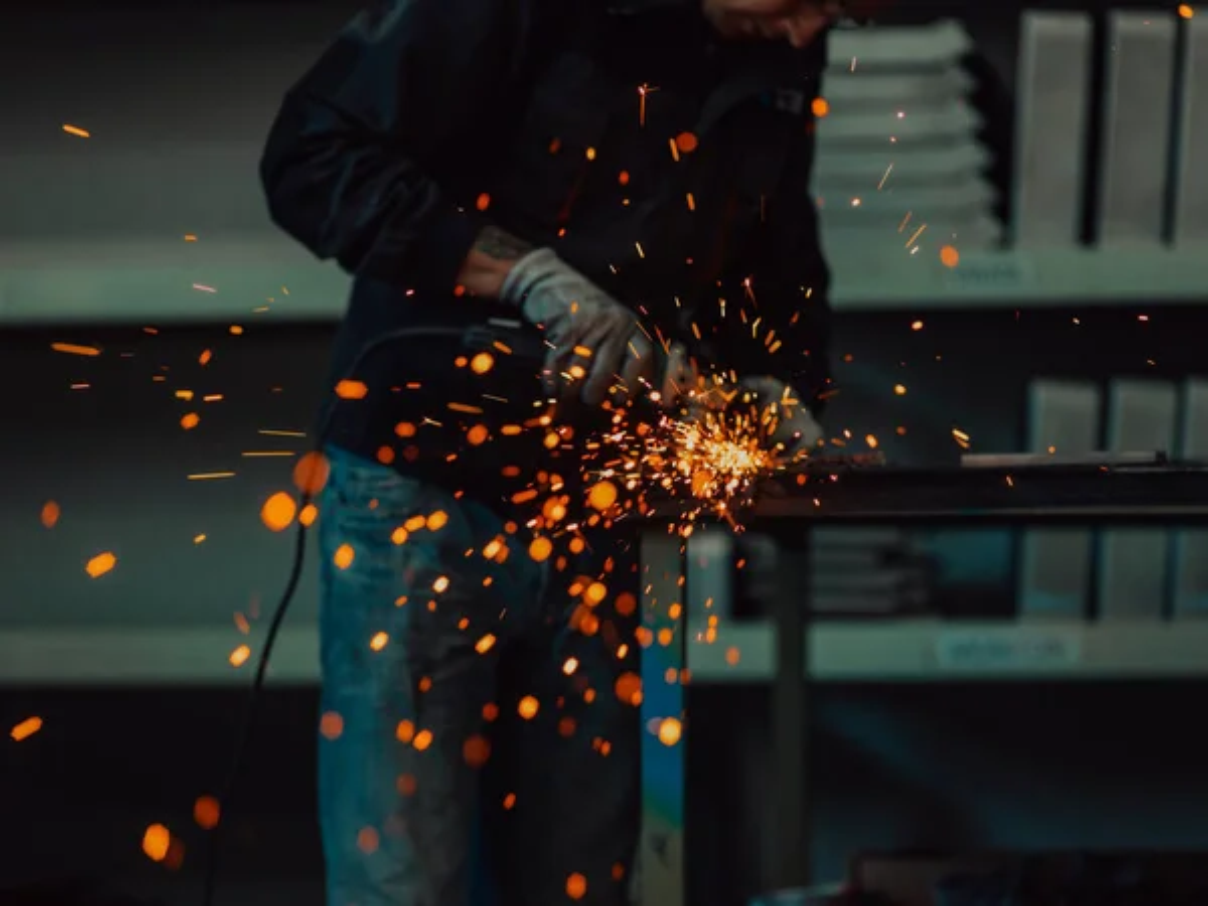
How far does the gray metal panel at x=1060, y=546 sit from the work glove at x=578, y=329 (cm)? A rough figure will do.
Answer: approx. 77 cm
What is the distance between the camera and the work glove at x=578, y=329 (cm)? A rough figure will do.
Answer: approx. 219 cm
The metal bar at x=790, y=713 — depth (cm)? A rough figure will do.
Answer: approx. 249 cm
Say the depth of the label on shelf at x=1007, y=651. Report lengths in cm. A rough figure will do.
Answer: approx. 255 cm
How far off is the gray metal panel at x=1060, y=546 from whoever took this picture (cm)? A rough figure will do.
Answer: approx. 262 cm
